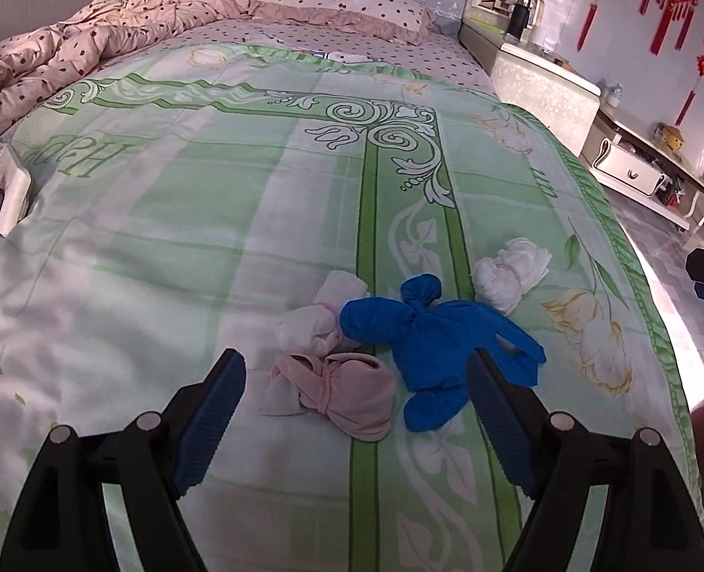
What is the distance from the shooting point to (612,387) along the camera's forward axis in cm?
21.4

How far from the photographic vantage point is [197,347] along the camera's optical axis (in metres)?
0.207

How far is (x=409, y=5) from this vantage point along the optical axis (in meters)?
1.086

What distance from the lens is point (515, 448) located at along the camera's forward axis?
0.242ft

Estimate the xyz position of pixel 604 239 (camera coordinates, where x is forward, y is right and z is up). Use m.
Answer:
(0.329, 0.307, 0.050)

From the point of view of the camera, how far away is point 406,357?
0.216 m

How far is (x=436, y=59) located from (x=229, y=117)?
0.909 metres

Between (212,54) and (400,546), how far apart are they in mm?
767

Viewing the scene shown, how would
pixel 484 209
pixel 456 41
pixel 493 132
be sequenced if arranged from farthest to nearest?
pixel 456 41 → pixel 493 132 → pixel 484 209

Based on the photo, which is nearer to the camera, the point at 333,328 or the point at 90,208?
the point at 333,328

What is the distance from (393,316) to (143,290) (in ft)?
0.605

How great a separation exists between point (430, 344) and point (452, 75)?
0.965 m

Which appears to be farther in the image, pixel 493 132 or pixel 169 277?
pixel 493 132

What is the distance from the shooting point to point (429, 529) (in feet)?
0.489

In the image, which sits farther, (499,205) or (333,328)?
(499,205)

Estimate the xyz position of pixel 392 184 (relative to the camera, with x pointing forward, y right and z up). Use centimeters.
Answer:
(34.4, 4.3, 10.6)

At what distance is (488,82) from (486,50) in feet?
0.840

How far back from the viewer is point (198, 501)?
0.142 metres

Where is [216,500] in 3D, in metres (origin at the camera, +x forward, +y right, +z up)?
(0.145, -0.072, -0.116)

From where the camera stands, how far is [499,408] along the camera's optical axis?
8.6 centimetres

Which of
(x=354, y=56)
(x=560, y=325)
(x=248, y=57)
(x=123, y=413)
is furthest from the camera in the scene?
(x=354, y=56)

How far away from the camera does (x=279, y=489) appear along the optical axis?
158 millimetres

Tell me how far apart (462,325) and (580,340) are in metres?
0.127
